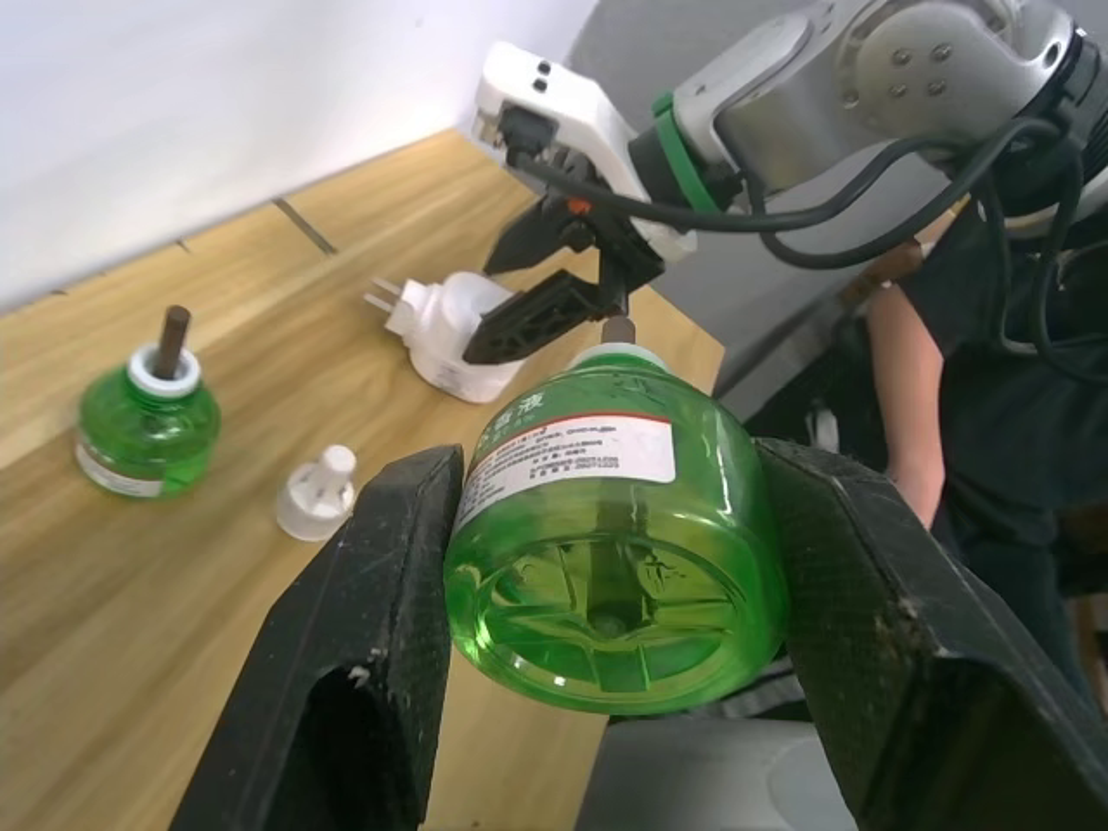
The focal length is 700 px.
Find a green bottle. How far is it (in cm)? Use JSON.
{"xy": [617, 584], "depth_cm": 8.0}
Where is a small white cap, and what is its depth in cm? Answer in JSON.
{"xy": [317, 497], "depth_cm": 26.3}
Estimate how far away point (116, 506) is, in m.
0.242
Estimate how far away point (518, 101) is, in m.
0.256
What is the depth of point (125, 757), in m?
0.198
